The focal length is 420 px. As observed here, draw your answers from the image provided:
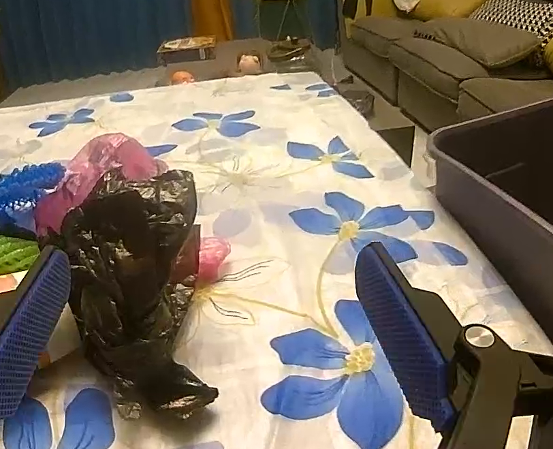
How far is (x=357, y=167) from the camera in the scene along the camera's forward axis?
39.1 cm

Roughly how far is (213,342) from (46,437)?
108 mm

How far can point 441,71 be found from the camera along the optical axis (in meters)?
1.527

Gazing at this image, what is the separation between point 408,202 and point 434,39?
1.791 meters

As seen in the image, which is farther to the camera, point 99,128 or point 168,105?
point 168,105

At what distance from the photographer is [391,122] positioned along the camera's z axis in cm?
104.2

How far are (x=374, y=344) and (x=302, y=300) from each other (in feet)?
0.178

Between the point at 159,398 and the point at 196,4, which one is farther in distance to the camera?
the point at 196,4

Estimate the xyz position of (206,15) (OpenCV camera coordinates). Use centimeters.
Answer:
(-50.4, -157.6, 288.1)

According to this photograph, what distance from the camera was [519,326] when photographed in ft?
0.742

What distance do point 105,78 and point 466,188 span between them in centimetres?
312.3

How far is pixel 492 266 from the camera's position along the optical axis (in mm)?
272

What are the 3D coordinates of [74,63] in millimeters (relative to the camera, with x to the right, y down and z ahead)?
(-1579, -1235, 2860)

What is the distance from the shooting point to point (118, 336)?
0.180 metres

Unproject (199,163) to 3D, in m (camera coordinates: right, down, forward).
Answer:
(-0.076, -0.060, 0.409)

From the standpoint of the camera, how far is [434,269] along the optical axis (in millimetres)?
275

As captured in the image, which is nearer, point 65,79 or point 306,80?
point 306,80

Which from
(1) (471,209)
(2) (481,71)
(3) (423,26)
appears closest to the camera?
(1) (471,209)

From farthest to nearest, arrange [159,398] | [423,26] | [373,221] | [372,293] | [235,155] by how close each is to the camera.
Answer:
[423,26] > [235,155] > [373,221] > [159,398] > [372,293]

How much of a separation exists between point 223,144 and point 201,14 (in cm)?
289.3

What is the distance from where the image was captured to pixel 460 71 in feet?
4.800

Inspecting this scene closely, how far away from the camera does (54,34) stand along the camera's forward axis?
269.3cm

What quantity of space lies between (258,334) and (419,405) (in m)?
0.164
